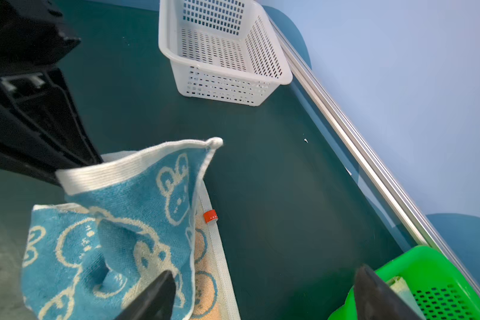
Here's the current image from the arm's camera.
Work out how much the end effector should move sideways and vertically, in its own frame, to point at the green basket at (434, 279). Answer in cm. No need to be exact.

right: 30 centimeters, down: 22 centimeters

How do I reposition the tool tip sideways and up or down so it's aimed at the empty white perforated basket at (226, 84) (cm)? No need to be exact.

left: 6 centimeters, up: 4 centimeters

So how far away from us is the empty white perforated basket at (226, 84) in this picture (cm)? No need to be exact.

40 centimeters

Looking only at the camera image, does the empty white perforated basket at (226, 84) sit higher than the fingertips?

yes

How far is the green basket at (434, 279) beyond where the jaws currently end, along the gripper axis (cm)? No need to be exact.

15 centimeters

